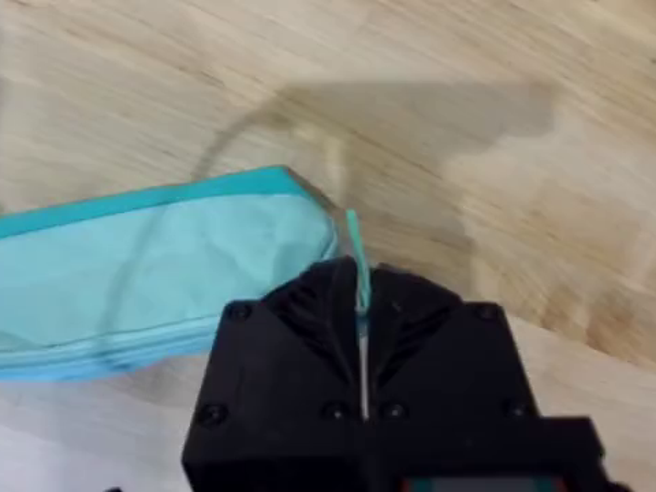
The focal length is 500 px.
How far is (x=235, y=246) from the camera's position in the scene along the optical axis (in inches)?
9.15

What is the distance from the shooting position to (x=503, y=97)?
11.44 inches

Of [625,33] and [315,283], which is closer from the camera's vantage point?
[315,283]

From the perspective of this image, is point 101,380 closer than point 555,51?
No

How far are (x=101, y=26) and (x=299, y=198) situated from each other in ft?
0.501

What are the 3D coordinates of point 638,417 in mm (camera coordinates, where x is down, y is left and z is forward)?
(118, -213, 331)

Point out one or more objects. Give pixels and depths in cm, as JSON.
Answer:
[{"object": "bag", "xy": [122, 287], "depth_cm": 25.5}]

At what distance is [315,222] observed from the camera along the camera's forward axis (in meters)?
0.231

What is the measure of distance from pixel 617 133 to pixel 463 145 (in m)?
0.097

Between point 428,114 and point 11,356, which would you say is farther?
point 428,114

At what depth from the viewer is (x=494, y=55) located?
0.286 meters

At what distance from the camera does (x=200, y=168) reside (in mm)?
294

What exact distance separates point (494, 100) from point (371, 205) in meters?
0.096

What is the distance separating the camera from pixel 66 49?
0.280 meters

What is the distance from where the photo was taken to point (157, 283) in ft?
0.830

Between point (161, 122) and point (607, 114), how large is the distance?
0.265 metres

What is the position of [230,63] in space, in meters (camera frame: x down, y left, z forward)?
(-0.103, 0.055, 0.283)

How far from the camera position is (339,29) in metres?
0.281
